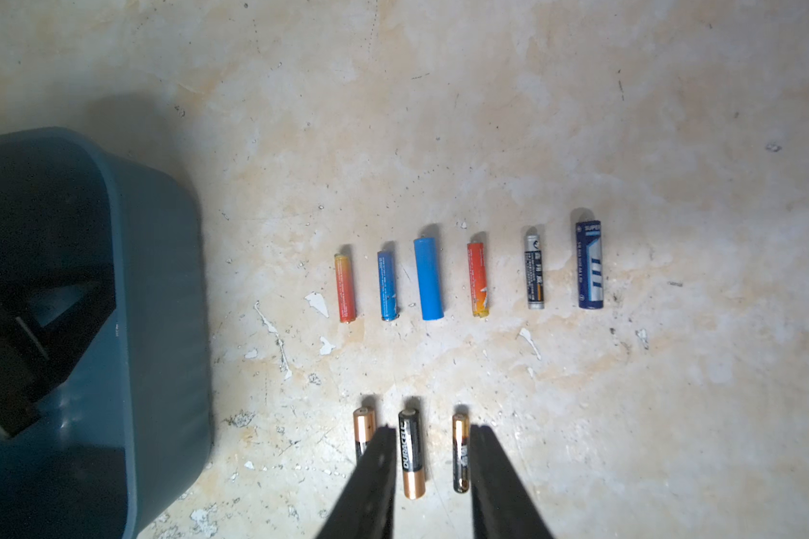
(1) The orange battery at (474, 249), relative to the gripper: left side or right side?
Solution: Right.
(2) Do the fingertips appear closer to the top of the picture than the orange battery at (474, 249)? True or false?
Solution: False.
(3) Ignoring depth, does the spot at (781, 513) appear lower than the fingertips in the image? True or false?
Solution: True.
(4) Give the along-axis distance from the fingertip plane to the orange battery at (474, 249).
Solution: 12.0 centimeters.
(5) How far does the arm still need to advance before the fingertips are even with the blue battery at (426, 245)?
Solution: 12.3 centimeters.
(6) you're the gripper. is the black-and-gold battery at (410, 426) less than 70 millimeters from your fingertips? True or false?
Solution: False.
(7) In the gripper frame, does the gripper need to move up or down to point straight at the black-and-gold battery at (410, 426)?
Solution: Down.
